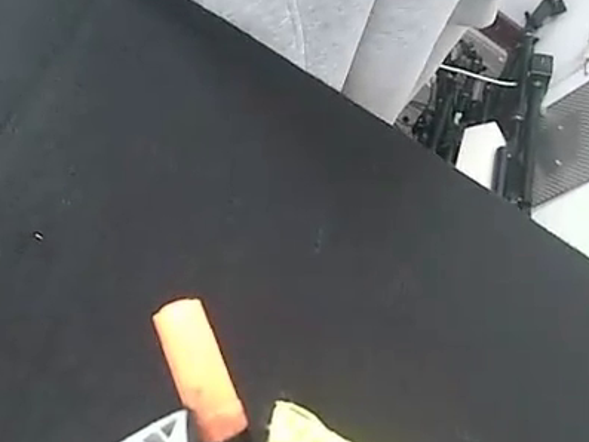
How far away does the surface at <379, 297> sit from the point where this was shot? 40.1 centimeters.
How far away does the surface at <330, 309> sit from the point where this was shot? 38.2 centimeters.
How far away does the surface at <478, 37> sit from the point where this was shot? 136.8 centimeters.
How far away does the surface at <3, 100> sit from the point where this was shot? 32.7 centimeters.
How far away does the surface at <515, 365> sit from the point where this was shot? 43.5 centimeters.
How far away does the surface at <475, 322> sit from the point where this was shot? 43.0 centimeters.
